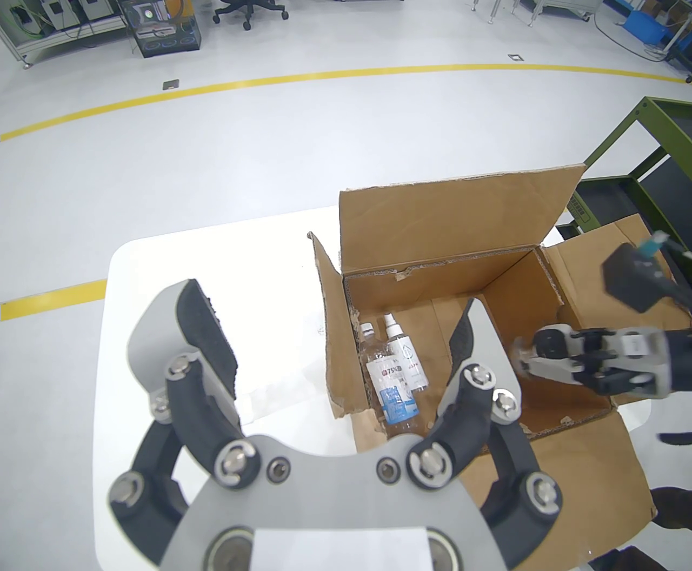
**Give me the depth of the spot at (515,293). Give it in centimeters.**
42.6

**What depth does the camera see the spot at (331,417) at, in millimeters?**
420

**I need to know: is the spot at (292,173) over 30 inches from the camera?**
Yes

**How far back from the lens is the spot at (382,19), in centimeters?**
232.7

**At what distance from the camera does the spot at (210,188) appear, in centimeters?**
139.2

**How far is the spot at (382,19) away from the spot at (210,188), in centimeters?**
252.4

